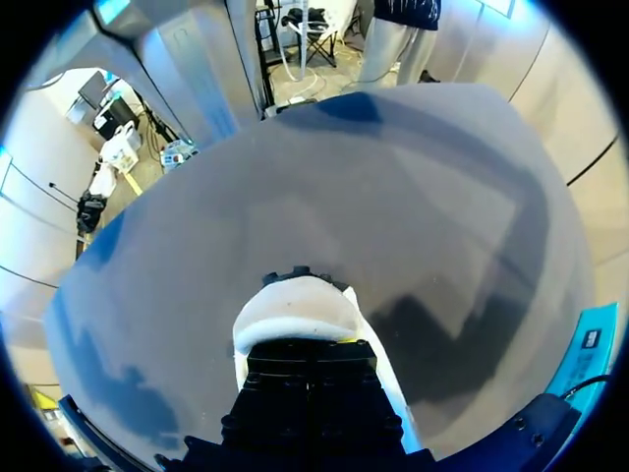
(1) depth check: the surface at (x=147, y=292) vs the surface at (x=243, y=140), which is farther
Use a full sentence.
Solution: Comparing how far the surface at (x=147, y=292) and the surface at (x=243, y=140) are from the camera, the farther is the surface at (x=243, y=140).
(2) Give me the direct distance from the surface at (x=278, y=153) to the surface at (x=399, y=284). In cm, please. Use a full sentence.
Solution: The segment joining the surface at (x=278, y=153) and the surface at (x=399, y=284) has a length of 20 cm.
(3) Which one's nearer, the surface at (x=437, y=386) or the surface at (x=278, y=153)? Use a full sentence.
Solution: Of the surface at (x=437, y=386) and the surface at (x=278, y=153), the lower depth value goes to the surface at (x=437, y=386).
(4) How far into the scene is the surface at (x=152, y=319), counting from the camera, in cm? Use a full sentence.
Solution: Measured from the camera, the surface at (x=152, y=319) is 18 cm away.
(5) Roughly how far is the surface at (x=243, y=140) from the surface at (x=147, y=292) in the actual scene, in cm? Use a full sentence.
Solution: A straight line from the surface at (x=243, y=140) to the surface at (x=147, y=292) would be 23 cm long.
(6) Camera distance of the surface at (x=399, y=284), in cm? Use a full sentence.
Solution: The distance from the camera to the surface at (x=399, y=284) is 18 cm.
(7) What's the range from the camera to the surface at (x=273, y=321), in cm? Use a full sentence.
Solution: The surface at (x=273, y=321) has a depth from the camera of 8 cm.
